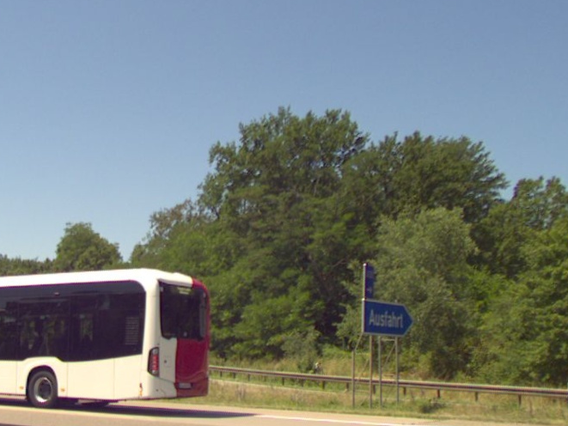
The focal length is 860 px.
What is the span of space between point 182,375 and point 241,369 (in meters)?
1.26

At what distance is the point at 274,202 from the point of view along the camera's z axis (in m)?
75.1

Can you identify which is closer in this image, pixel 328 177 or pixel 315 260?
pixel 315 260

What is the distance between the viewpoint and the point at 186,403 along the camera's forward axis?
1848 centimetres

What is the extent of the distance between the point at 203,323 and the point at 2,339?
596 centimetres

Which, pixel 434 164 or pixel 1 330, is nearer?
pixel 1 330

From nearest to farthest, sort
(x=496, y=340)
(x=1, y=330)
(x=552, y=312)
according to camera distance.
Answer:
(x=1, y=330), (x=552, y=312), (x=496, y=340)

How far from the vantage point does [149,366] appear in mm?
18968

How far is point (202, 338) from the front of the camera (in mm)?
18584

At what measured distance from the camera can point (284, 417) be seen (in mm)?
21463

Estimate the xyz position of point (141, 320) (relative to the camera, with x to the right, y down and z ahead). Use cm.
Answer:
(-364, 267, 2215)

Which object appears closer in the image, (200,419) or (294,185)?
(200,419)

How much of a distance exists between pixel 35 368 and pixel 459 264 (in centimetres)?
3568

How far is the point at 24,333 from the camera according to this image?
23.8 m

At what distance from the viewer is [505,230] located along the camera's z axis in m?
84.9

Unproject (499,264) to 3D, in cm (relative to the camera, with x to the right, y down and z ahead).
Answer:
(1910, 491, 8688)

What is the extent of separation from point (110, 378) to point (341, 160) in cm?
6524

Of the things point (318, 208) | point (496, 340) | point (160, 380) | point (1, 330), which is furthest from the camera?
point (318, 208)

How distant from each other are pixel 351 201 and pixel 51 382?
60511 millimetres

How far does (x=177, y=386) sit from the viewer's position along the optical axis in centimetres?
1864

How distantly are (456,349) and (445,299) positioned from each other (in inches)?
141

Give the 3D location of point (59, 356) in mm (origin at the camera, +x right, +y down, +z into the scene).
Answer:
(-5455, 3408, 20619)

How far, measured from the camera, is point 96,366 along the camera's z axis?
1965 centimetres
